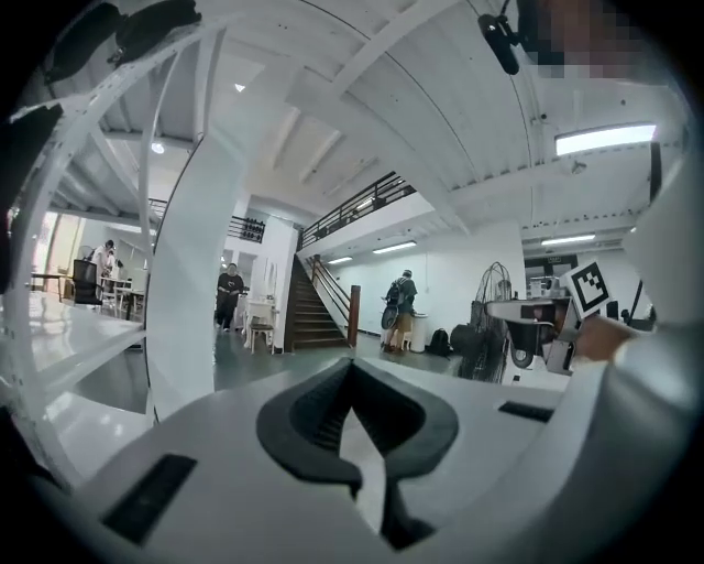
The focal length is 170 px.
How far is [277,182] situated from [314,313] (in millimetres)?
5745

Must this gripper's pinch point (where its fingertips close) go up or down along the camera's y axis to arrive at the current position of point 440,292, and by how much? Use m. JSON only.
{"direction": "down", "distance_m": 0.293}

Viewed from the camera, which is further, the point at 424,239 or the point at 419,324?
the point at 424,239

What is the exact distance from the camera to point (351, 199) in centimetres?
433.4

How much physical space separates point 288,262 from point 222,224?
2.13 meters

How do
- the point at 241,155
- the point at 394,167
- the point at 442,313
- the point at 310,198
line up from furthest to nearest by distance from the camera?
the point at 310,198 > the point at 442,313 > the point at 394,167 > the point at 241,155

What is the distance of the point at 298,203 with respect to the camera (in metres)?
6.71

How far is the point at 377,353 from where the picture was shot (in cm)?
293.9

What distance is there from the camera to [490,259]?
2.58 meters

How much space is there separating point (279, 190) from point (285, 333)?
6.13 metres

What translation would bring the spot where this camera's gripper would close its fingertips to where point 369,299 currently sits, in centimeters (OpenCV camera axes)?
(51.8, 63.0, 480.7)

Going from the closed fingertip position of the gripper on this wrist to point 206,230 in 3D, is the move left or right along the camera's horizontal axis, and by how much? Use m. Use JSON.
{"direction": "left", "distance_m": 0.526}

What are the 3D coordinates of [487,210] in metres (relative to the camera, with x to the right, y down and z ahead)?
(2.399, -1.154, 2.303)

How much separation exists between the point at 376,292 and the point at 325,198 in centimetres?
542.7

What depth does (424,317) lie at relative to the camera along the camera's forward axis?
321.9 centimetres

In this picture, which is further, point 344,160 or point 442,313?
point 344,160

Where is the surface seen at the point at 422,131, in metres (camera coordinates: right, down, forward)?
(0.718, -1.459, 1.263)

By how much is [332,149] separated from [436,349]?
675.7 cm

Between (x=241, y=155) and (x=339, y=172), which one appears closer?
(x=241, y=155)

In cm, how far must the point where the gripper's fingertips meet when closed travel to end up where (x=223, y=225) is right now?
73.0

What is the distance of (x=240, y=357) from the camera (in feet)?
6.26

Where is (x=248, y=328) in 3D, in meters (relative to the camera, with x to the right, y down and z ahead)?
(-1.712, 0.868, 2.399)

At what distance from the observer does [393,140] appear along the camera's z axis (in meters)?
1.34

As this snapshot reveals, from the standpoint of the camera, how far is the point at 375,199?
3745 mm

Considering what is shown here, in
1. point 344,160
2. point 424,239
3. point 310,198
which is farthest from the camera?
point 310,198

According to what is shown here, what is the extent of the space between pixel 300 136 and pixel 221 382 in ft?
21.60

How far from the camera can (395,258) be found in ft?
14.44
